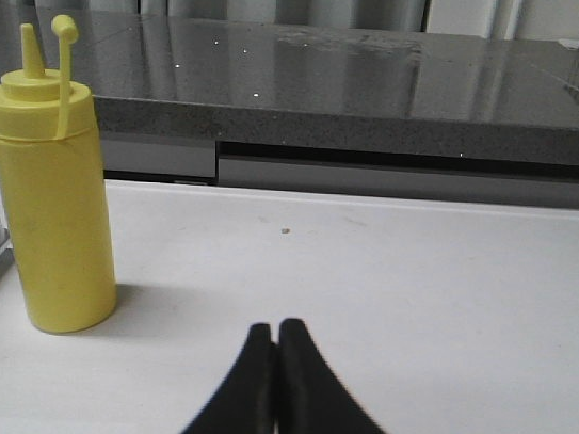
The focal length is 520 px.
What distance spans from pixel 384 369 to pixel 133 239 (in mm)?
256

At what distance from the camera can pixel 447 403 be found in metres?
0.332

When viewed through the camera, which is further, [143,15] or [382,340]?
[143,15]

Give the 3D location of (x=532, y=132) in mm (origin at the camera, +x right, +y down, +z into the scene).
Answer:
(247, -86, 545)

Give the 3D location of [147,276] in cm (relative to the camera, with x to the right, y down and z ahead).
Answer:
(-11.7, 4.9, 43.0)

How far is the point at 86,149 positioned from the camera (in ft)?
1.034

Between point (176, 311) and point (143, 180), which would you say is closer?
point (176, 311)

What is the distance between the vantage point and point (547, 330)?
403mm

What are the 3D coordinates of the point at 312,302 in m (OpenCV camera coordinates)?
(0.018, 0.067, 0.414)

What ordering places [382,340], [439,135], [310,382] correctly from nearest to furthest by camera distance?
[310,382], [382,340], [439,135]

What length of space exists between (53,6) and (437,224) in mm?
952

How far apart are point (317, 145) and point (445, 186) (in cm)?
15.5

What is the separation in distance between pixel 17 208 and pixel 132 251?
156 mm

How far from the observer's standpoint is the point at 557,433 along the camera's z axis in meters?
0.317

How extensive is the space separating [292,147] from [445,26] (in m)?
0.653

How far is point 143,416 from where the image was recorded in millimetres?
308

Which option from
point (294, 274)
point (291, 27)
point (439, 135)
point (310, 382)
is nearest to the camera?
point (310, 382)

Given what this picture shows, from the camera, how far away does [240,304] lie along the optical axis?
0.406m

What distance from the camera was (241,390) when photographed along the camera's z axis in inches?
3.29

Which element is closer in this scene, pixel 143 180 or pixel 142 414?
pixel 142 414

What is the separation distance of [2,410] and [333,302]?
0.235 metres

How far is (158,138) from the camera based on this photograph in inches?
22.87

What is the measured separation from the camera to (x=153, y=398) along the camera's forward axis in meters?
0.319
